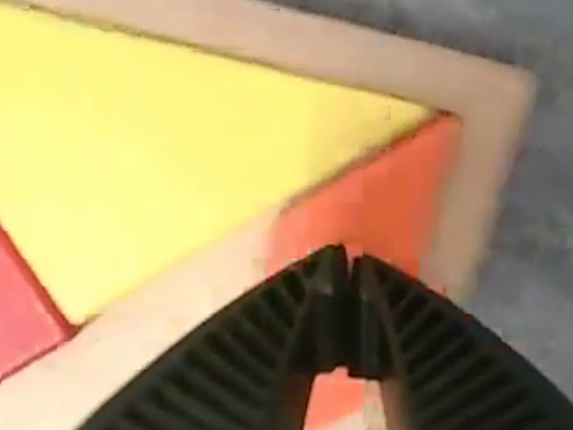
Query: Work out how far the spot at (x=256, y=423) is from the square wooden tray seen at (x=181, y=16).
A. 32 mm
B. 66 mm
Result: B.
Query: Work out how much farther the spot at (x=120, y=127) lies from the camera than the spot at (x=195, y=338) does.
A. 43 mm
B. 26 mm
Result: B.
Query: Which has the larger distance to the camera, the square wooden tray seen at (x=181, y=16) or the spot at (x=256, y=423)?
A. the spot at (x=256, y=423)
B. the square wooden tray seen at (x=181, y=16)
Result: B.
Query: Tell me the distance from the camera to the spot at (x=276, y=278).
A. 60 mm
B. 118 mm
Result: B.
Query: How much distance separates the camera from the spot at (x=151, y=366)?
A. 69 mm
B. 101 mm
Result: B.
